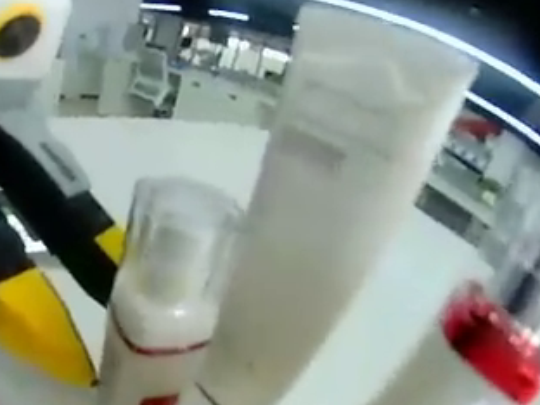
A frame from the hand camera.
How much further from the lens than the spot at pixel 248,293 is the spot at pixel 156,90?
3142 mm

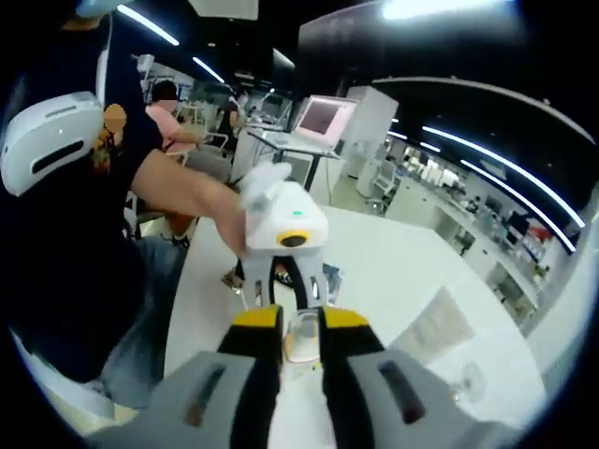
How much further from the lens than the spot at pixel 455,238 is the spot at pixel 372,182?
1018 mm

